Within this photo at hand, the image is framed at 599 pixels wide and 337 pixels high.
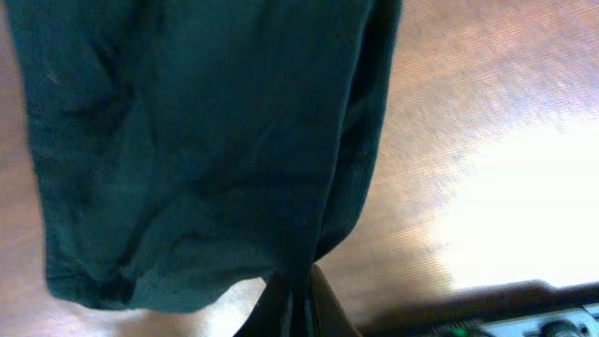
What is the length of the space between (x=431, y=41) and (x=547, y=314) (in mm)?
257

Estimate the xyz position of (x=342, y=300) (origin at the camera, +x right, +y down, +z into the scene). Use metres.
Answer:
(0.048, 0.142, 0.322)

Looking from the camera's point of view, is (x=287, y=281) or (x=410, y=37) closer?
(x=287, y=281)

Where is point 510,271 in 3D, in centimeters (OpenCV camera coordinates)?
(19.9, 9.7, 27.9)

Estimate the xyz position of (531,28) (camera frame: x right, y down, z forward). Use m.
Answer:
(0.202, -0.120, 0.259)

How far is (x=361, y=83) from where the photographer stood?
0.279 m

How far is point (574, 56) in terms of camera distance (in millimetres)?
253

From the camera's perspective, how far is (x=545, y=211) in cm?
26.9

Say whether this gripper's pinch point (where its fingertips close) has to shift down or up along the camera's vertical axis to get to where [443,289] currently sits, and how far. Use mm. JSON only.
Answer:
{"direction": "down", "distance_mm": 85}

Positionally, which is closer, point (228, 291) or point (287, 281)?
point (287, 281)

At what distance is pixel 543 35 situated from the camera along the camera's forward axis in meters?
0.258

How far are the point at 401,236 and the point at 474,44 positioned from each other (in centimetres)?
19.0

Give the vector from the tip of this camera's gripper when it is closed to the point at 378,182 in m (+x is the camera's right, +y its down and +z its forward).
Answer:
(0.082, -0.020, 0.208)

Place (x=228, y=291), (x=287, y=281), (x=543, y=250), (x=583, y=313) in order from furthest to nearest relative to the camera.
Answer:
1. (x=228, y=291)
2. (x=543, y=250)
3. (x=583, y=313)
4. (x=287, y=281)

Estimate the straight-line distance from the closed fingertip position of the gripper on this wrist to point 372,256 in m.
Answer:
0.236

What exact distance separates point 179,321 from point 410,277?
0.282m

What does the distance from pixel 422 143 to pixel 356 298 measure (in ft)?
0.566

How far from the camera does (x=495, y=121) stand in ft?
0.894

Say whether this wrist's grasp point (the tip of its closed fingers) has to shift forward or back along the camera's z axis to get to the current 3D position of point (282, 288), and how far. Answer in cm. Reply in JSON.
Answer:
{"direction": "back", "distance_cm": 2.1}

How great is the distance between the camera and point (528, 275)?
0.276 meters

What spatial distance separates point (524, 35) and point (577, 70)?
2.02 inches

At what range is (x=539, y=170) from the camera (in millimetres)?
267

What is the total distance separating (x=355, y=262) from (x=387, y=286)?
0.132ft

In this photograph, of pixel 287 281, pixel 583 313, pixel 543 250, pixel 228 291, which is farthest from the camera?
pixel 228 291

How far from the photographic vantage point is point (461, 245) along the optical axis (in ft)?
0.947

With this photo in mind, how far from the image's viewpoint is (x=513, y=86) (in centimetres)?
26.6

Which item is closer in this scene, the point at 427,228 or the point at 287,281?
the point at 287,281
